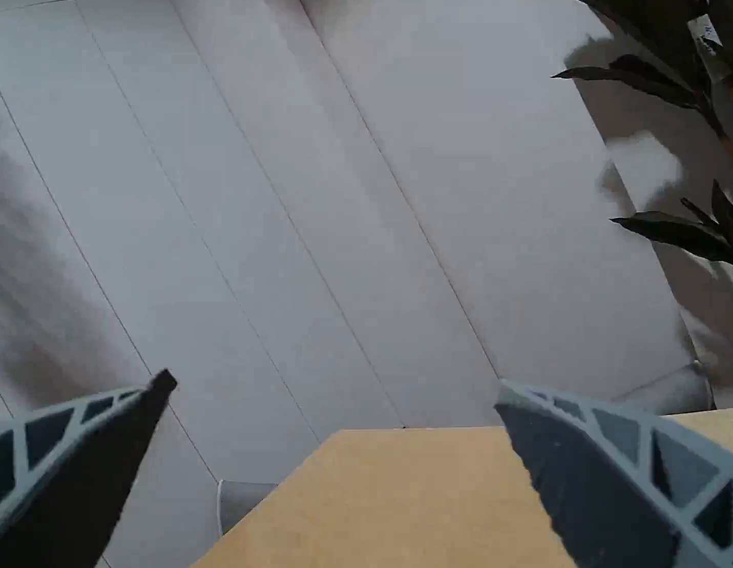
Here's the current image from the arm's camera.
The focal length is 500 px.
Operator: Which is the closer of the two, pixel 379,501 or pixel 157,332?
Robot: Pretty sure it's pixel 379,501.
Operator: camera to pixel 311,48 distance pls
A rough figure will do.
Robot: The depth is 1.7 m.
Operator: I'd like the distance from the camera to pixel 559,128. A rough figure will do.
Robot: Maybe 1.4 m.
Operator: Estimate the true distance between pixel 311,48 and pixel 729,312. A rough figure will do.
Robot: Looks like 1.6 m.
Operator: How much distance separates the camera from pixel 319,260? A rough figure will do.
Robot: 2.1 m or so.
